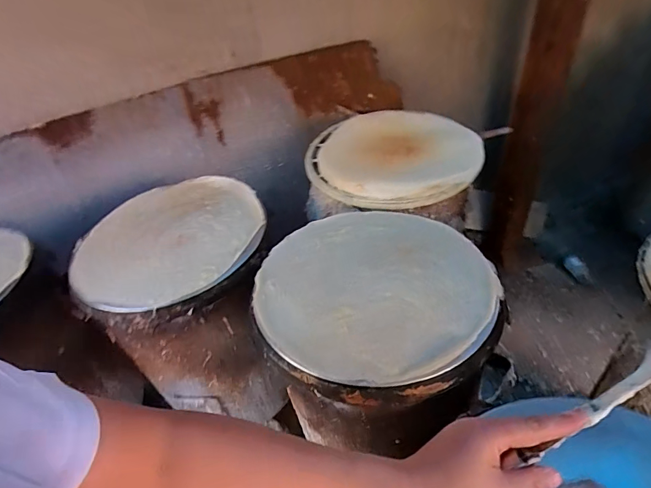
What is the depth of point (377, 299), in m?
0.600
